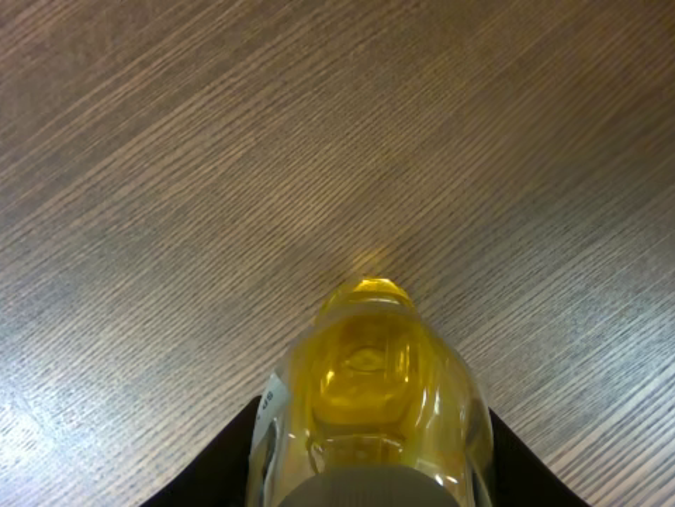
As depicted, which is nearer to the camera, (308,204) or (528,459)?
(528,459)

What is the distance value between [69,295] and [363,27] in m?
0.189

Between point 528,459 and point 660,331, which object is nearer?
point 528,459

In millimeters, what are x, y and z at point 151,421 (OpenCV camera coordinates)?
(-90, 82, 228)

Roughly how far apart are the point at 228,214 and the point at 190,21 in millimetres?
92

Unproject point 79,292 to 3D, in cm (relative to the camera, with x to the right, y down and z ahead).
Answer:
(-12.2, 1.8, 22.5)

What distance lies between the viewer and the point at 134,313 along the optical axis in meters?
0.225

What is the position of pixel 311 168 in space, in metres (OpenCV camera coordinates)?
(-0.012, -0.041, 0.222)

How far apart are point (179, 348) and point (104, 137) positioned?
0.346 feet

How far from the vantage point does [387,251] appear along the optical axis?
224 mm

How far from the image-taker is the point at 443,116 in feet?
0.723

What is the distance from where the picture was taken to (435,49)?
0.219 meters

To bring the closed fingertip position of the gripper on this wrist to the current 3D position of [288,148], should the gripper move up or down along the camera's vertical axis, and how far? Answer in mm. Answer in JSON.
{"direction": "up", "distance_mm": 85}

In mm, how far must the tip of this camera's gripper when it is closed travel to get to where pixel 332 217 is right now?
139

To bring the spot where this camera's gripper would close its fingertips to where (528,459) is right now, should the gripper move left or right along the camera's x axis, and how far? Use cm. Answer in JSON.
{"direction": "right", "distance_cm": 2.1}

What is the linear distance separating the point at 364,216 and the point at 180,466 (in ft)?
0.501

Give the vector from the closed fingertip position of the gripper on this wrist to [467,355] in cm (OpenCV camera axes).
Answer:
(5.9, 1.7, 13.2)

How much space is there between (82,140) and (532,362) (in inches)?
9.62

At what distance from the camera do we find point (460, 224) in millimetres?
223

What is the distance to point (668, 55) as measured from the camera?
0.219 m

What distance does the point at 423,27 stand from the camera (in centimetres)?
21.8

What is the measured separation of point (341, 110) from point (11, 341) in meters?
0.191

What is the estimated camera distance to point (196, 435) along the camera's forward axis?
228mm

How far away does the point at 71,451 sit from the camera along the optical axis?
229 mm

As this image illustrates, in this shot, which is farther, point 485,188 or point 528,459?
point 485,188
